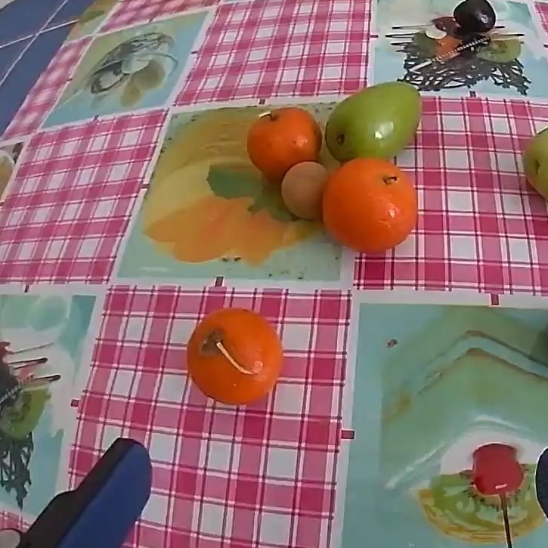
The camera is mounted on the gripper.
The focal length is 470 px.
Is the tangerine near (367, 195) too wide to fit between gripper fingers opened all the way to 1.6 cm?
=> Yes
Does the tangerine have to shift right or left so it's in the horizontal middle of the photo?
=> Left
